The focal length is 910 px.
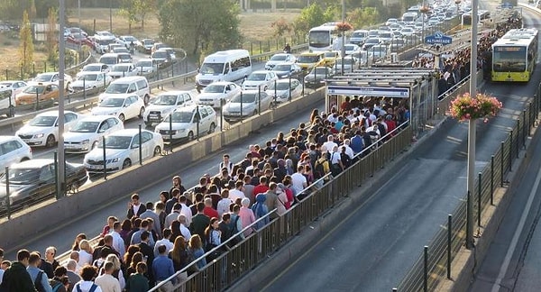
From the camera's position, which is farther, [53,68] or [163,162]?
[53,68]

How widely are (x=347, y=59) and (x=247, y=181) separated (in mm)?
35624

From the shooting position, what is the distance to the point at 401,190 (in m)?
25.6

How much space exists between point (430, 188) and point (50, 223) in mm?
10544

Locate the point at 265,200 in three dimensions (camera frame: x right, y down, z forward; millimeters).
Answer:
(-100, 1103, 18375)

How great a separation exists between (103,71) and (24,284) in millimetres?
45001

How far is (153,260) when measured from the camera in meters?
14.3

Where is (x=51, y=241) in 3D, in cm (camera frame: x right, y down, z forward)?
(-512, 225, 2127)

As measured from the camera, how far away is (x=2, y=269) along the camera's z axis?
1348 centimetres

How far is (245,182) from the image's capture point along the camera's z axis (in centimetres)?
1892

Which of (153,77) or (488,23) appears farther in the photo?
(488,23)

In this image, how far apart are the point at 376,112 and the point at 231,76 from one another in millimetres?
22348

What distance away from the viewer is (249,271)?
17328 millimetres

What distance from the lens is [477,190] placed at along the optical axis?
67.9 feet

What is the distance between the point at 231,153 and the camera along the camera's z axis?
31953 mm

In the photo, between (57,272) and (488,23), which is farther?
(488,23)

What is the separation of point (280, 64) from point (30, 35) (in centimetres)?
2417

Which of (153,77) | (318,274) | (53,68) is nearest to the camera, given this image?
(318,274)

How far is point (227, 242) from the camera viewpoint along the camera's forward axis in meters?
16.2

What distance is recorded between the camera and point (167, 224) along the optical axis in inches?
647

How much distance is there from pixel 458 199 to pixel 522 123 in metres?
7.15

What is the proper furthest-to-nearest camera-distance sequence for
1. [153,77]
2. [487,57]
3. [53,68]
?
[53,68] → [153,77] → [487,57]

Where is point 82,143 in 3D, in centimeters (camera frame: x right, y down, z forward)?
(-651, -8, 3147)
